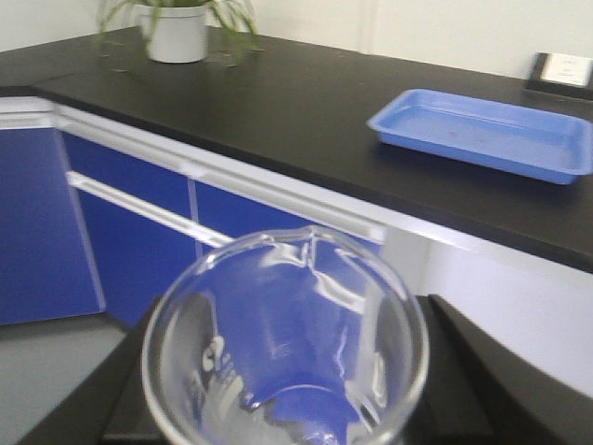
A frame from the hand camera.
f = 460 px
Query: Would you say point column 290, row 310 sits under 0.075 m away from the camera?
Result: no
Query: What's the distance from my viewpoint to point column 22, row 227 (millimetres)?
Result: approx. 1152 mm
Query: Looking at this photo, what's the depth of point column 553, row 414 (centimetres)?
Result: approx. 7.0 cm
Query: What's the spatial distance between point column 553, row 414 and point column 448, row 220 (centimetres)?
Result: approx. 55.8 cm
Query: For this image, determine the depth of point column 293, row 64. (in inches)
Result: approx. 45.8 in
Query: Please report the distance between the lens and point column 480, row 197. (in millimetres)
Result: approx. 631 mm
